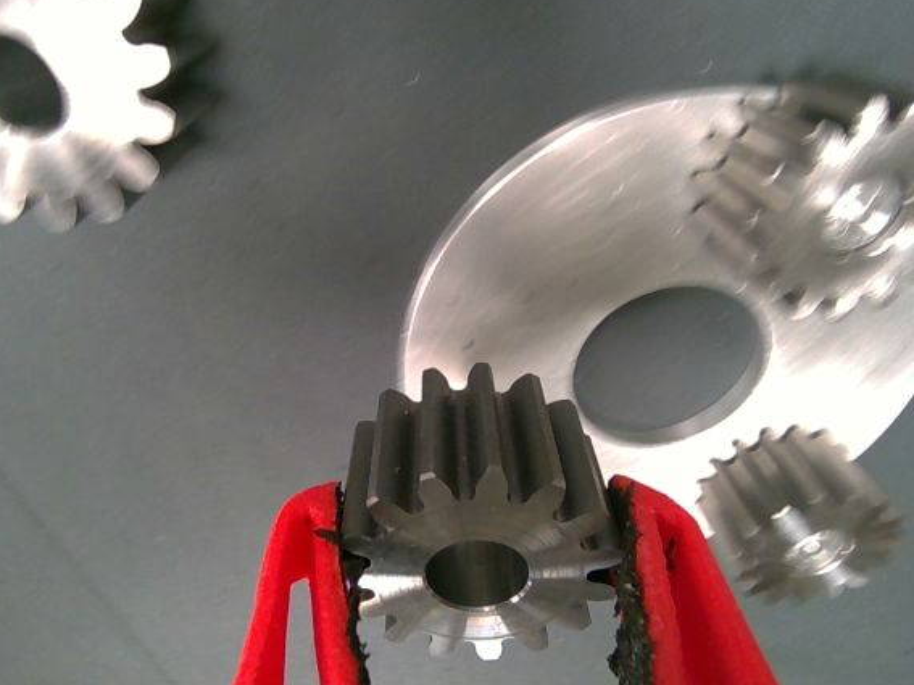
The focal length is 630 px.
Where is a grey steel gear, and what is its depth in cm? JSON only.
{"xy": [479, 523], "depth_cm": 8.3}
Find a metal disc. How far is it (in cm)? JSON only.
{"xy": [582, 226], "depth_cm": 14.0}
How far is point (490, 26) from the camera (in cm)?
12.5
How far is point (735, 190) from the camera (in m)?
0.121
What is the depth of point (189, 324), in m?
0.159
